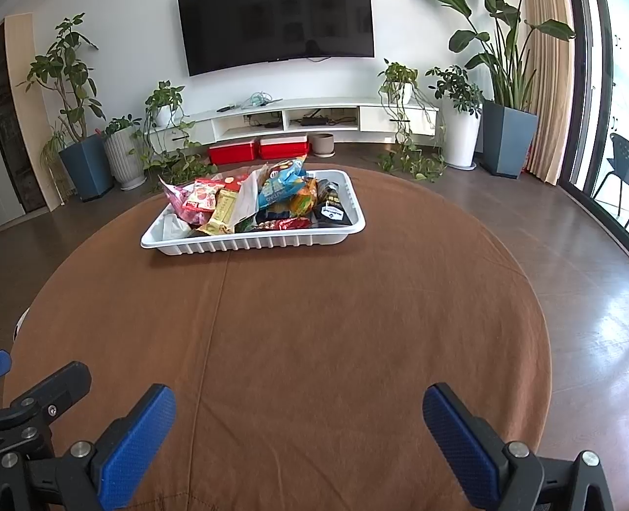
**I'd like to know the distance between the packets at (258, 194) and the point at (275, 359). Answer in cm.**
The distance is about 19.4 centimetres.

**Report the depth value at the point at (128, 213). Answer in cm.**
That's 48.6 centimetres.

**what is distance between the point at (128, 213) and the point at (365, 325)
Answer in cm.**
Just about 48.0 centimetres.

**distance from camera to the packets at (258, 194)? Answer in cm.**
Maybe 33.9 centimetres.

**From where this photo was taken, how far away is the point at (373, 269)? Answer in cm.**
The depth is 31.4 centimetres.

